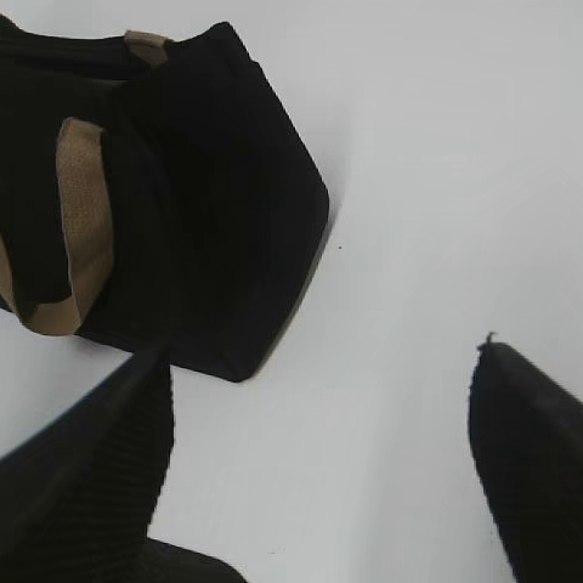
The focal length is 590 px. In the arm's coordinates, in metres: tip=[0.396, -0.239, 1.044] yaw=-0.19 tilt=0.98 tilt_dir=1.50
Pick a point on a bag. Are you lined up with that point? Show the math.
Bag: at (216, 182)
Spot straight below the gripper: (393, 546)
Error right in the image ≈ -0.076 m
Error up in the image ≈ 0.166 m
Image right, in the arm's axes = (cos(yaw), sin(yaw)) = (cos(-0.19), sin(-0.19)) = (0.982, -0.189)
Image up, in the arm's axes = (-sin(yaw), cos(yaw)) = (0.189, 0.982)
Move = error right × image right + error up × image up = -0.076 × (0.982, -0.189) + 0.166 × (0.189, 0.982) = (-0.043, 0.177) m
Goal = tip + move = (0.396, -0.239) + (-0.043, 0.177) = (0.353, -0.062) m
Length of the move = √((-0.043)² + 0.177²) = 0.182 m
Lined up (within 0.02 m)? 0.182 ≥ 0.02, so no
